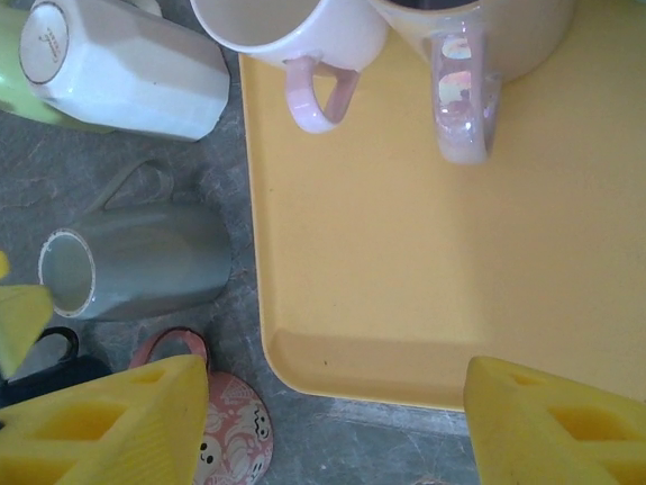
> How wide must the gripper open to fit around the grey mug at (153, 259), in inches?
Something like 4.5 inches.
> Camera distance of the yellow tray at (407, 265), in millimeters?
Maybe 269 millimeters.
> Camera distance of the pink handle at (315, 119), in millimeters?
Roughly 202 millimeters from the viewpoint.
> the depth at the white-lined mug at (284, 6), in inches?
10.0 inches.
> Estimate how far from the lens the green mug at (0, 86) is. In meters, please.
Its depth is about 0.290 meters.
